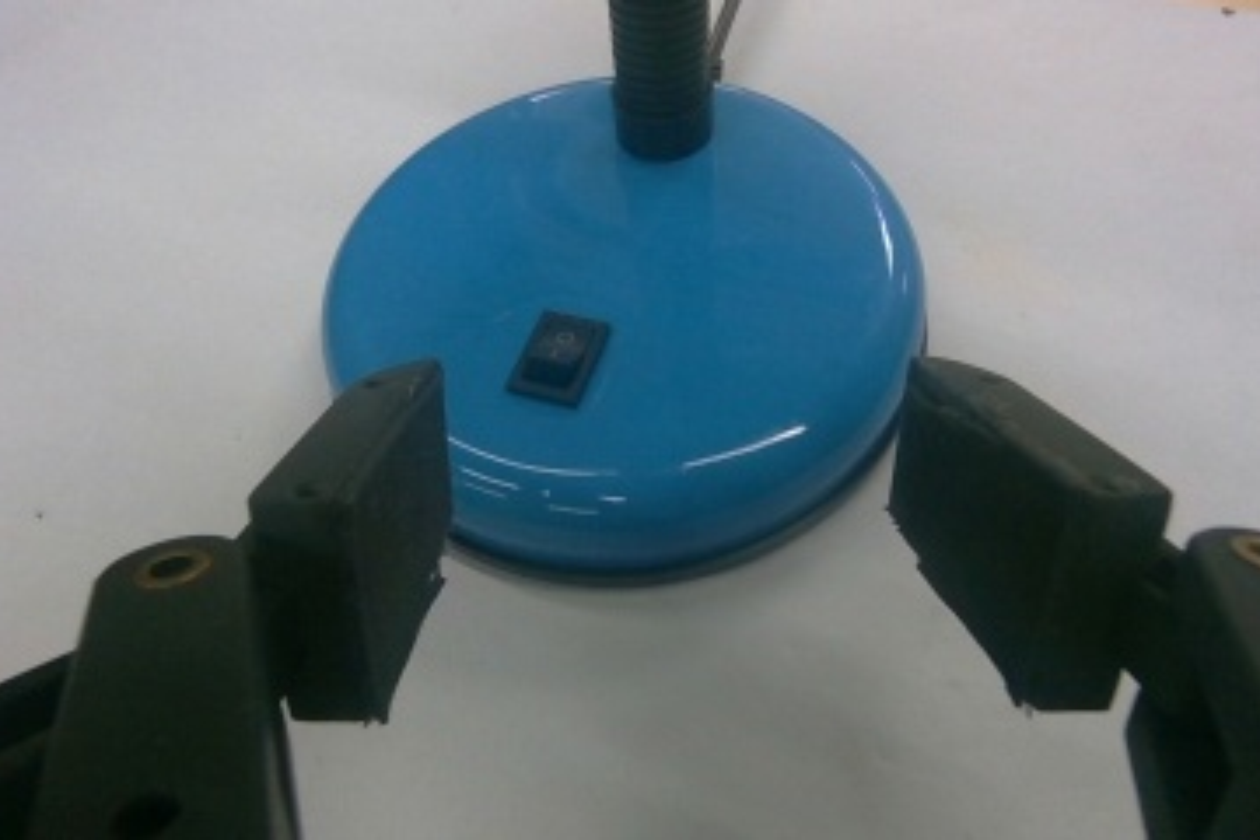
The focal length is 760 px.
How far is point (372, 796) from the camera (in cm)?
13.7
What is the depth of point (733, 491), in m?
0.143
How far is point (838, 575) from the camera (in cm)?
15.2
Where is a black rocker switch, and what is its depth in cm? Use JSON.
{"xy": [561, 355], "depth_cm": 15.4}
